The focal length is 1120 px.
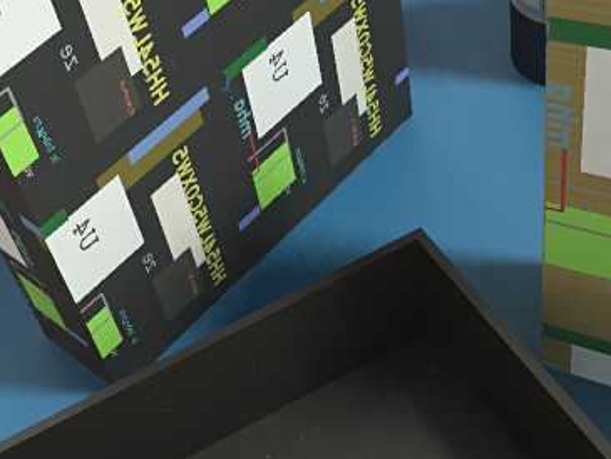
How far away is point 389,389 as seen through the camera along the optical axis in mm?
470

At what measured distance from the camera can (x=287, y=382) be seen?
0.46 m

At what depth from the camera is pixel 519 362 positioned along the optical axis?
400 mm

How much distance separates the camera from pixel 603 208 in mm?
385

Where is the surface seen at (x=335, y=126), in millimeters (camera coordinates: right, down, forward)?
(14, -48, 528)

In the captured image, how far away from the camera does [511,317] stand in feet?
1.60

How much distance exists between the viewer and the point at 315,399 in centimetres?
47.1

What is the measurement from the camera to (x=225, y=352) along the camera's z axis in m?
0.43

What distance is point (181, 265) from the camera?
48.2 cm

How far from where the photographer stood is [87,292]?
0.44 metres
